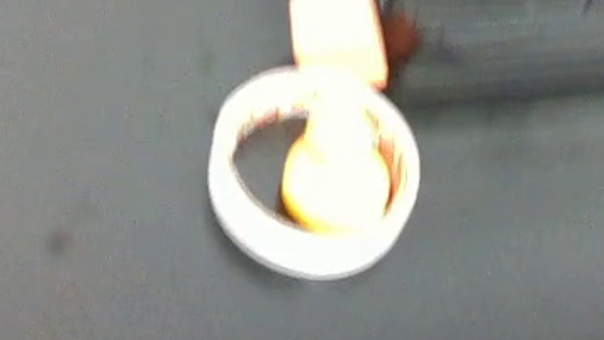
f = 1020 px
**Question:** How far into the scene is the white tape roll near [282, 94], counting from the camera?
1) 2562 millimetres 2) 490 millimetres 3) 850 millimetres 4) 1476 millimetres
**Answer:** 2)

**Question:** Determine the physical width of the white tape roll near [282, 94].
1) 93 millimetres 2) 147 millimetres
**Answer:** 1)

